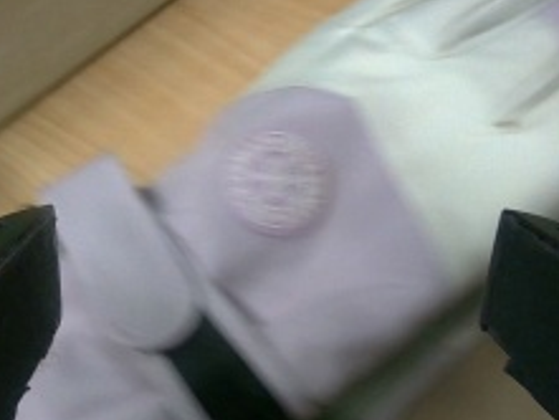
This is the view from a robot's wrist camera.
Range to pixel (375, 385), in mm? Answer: 162
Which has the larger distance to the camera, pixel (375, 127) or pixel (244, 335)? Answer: pixel (375, 127)
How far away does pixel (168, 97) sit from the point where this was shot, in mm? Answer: 278
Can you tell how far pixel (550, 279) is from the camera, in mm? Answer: 84
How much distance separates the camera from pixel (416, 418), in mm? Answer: 177
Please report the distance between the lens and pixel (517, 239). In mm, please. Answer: 91
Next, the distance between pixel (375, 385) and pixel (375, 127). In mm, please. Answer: 74
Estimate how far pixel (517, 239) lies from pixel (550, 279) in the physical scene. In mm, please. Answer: 9
